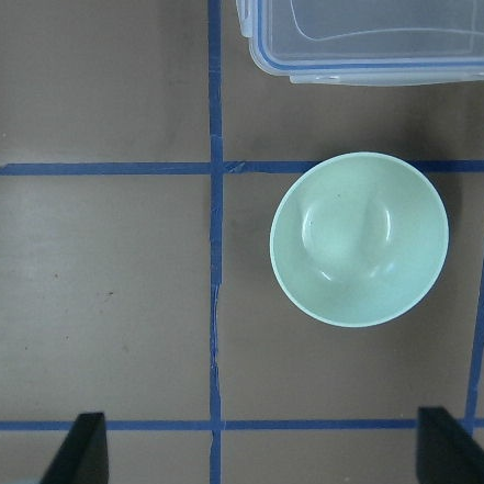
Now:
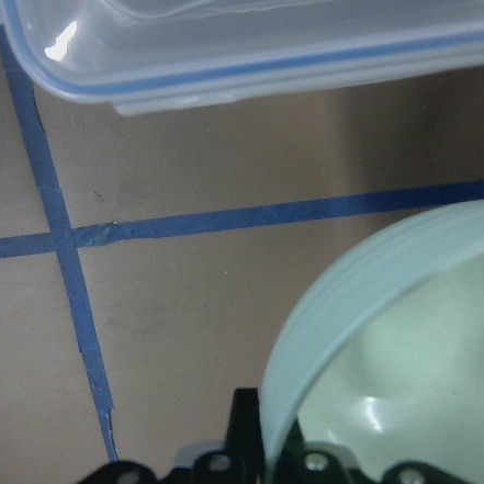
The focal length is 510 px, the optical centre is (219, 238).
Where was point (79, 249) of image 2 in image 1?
[224, 174]
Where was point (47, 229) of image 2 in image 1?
[209, 160]
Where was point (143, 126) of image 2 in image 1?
[273, 108]
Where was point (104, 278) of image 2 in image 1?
[234, 194]
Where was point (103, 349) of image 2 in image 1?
[224, 240]
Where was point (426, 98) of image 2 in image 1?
[421, 111]
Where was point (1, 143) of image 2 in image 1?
[197, 108]
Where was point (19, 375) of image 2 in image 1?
[169, 253]
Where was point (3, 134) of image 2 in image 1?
[199, 104]
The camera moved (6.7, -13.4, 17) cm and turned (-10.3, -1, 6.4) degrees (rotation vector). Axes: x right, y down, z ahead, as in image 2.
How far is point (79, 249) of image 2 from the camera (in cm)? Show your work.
In image 1: (224, 174)
Lens distortion: small
Corrected for the turn = (224, 174) rotated by (10.3, 1, -6.4) degrees = (221, 77)
Disparity in y = 77 - 249 = -172 px
Pixels from centre = 77 - 238 = -161 px
Depth = (focal length * move down - pixels from centre * move ahead) / disparity = (510 * (-13.4) - (-161) * 17) / (-172) = (-6834 - (-2737)) / (-172) = -4097 / (-172) = 23.8 cm
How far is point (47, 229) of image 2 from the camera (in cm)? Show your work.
In image 1: (209, 160)
Lens distortion: small
Corrected for the turn = (209, 160) rotated by (10.3, 1, -6.4) degrees = (203, 64)
Disparity in y = 64 - 229 = -165 px
Pixels from centre = 64 - 238 = -174 px
Depth = (focal length * move down - pixels from centre * move ahead) / disparity = (510 * (-13.4) - (-174) * 17) / (-165) = (-6834 - (-2958)) / (-165) = -3876 / (-165) = 23.5 cm
